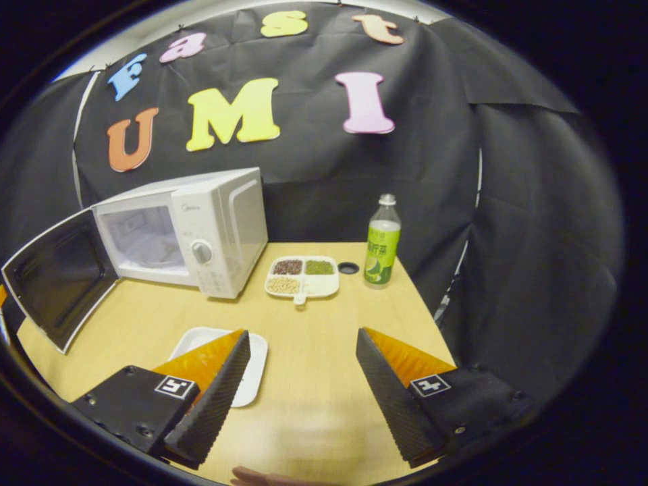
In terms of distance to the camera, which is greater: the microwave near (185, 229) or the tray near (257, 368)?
microwave
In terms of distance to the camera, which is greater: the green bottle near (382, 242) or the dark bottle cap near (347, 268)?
dark bottle cap
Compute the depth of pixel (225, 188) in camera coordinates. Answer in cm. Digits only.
33.5
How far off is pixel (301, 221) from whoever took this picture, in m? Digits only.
0.701
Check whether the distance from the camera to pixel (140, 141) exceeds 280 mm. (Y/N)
Y
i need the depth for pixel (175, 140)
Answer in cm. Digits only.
55.5
